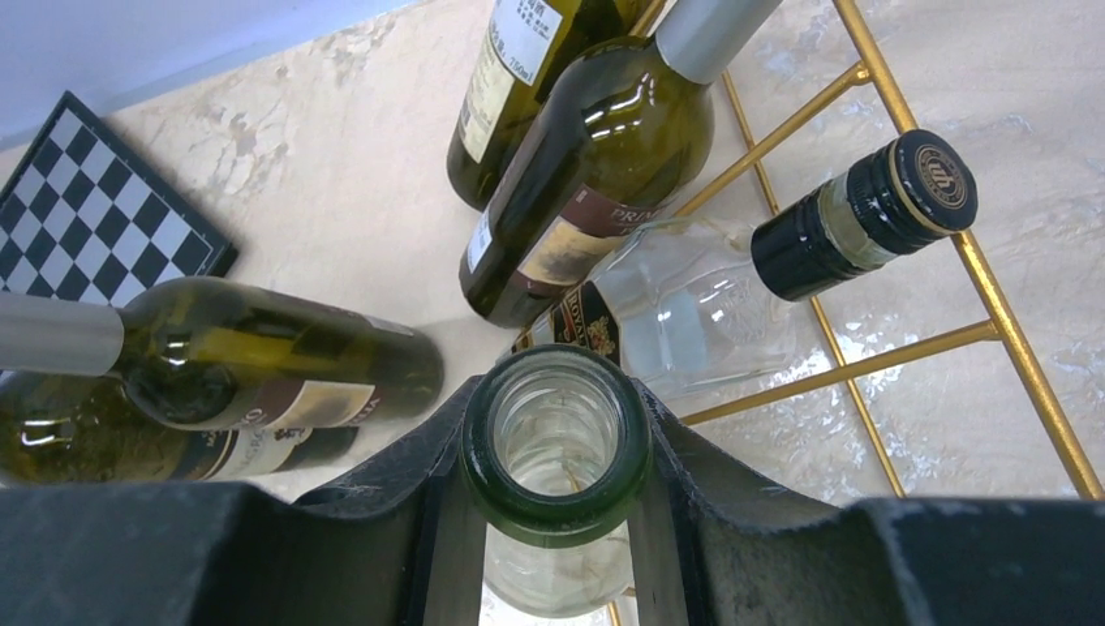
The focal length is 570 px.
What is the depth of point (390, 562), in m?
0.065
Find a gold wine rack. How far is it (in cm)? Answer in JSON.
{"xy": [1000, 329], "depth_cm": 14.8}
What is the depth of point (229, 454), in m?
0.338
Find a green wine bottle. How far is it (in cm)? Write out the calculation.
Location: (619, 137)
Edge pixels: (543, 108), (680, 187)
Size in pixels = sqrt((680 - 543)**2 + (187 - 108)**2) = 158 px
True size ~ 6.9 cm
Depth = focal length * true size / size in pixels = 570 * 6.9 / 158 = 24.9 cm
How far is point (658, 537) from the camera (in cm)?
9.1
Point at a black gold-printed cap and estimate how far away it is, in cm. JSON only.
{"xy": [911, 183], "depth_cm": 13.6}
